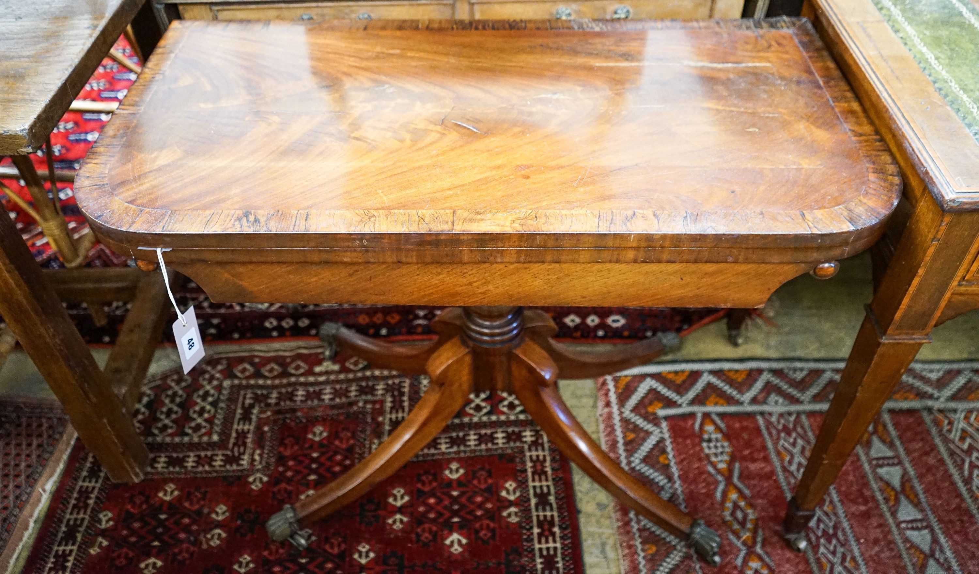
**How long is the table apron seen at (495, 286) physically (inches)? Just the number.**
27.4

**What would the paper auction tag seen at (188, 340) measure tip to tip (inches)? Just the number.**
2.8

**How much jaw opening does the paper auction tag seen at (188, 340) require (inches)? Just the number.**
1.3

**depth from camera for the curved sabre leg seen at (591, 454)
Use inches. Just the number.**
56.4

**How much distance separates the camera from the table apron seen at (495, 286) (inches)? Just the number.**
43.6

